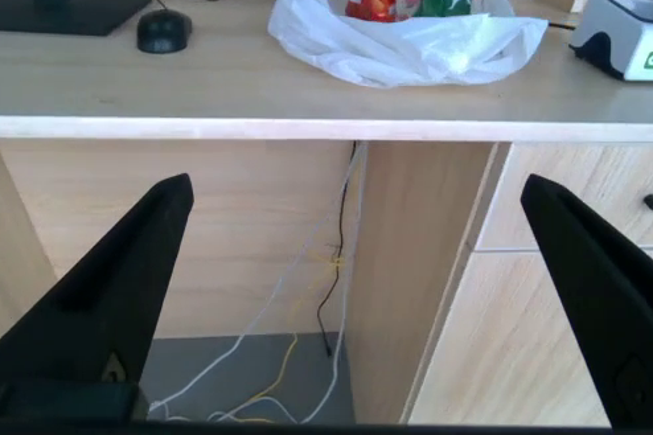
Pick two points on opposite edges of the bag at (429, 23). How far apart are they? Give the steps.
Physical size ≈ 25.8 cm
Opposite edges: (270, 21), (546, 26)
Size in the image = √((546 - 270)² + (26 - 21)²) = 276 px
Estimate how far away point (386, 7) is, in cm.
51.4
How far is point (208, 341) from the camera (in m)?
1.21
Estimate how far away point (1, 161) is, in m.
0.82
